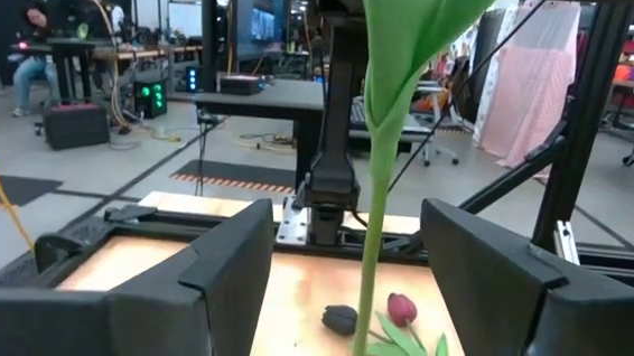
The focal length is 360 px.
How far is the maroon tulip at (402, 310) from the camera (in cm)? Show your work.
Physical span: about 3.6 cm
Endpoints: (388, 310), (416, 310)
Apparent span = 416 - 388 = 28 px
Distance from the camera = focal length * physical span / apparent span = 360 * 3.6 / 28 = 46.3 cm
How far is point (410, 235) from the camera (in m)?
0.617
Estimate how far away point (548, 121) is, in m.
3.632
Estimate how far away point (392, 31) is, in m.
0.089
